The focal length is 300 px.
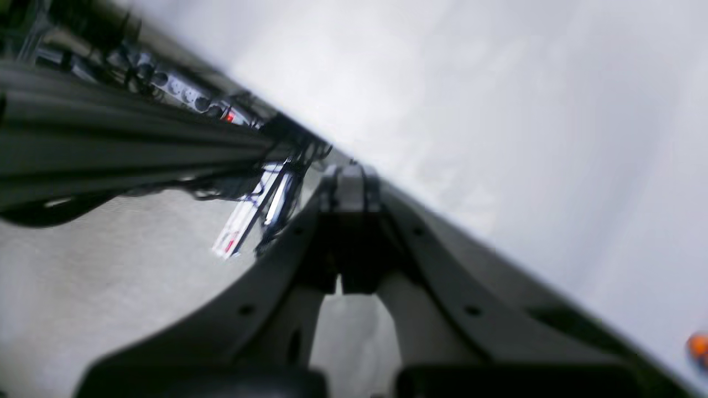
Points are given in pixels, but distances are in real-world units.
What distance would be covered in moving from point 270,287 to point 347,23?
0.708 ft

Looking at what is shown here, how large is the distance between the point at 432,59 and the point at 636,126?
0.178 metres

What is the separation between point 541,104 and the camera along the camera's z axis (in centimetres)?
24.1

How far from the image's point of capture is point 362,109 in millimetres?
231

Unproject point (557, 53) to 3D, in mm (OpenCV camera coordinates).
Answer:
(157, -113, 233)

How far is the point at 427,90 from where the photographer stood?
0.233 meters

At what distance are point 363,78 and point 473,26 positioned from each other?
3.60 inches

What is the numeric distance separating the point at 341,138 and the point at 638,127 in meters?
0.242

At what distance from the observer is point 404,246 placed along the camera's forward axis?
0.081 metres

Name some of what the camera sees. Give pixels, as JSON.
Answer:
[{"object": "red light", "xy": [229, 117]}]

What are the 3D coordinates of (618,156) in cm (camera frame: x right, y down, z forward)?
(22.0, -3.6, 25.0)

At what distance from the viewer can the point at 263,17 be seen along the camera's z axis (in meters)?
0.213

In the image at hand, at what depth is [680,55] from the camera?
0.759 ft

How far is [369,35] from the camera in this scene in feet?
0.737

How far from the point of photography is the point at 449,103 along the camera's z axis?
23.7 cm
